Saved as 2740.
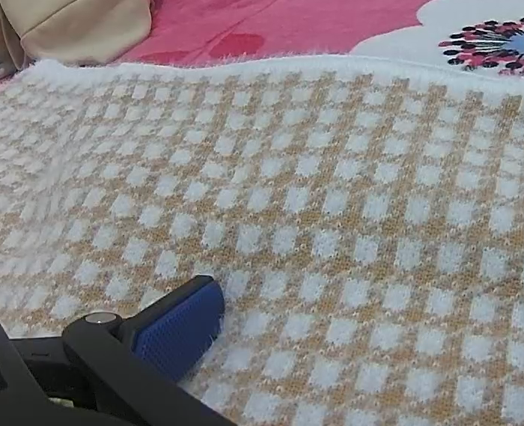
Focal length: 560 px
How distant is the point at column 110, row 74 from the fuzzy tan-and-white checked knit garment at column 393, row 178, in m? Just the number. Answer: 0.160
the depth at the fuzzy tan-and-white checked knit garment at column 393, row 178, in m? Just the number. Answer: 0.156
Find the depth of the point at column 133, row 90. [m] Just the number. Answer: 0.235
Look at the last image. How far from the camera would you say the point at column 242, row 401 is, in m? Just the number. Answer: 0.117
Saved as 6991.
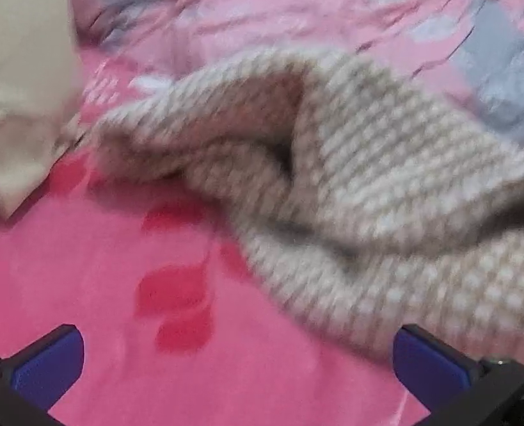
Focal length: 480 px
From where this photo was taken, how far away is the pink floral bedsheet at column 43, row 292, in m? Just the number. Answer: 0.276
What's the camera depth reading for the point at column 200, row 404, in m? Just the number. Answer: 0.222
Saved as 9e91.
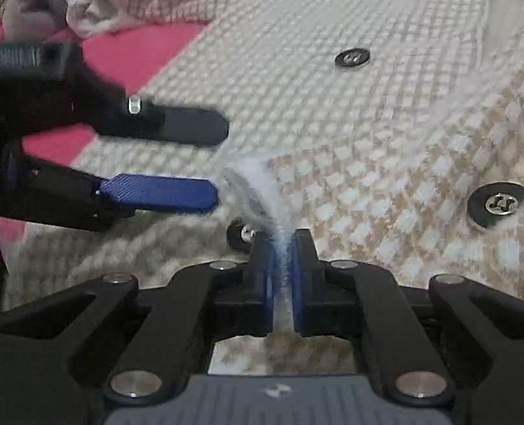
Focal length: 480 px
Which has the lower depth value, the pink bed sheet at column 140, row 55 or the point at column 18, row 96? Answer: point at column 18, row 96
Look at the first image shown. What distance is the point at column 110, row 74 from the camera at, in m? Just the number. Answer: 0.257
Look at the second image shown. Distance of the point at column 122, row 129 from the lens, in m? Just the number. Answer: 0.347
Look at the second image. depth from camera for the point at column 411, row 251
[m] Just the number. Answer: 0.258
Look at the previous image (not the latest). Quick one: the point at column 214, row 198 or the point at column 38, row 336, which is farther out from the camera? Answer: point at column 214, row 198
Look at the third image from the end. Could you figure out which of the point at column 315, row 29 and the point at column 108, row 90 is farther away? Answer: point at column 315, row 29
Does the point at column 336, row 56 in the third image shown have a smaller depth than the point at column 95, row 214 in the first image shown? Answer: No.
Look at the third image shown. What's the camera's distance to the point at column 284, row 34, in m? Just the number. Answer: 0.415
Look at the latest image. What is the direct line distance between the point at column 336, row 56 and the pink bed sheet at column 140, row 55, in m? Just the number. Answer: 0.235
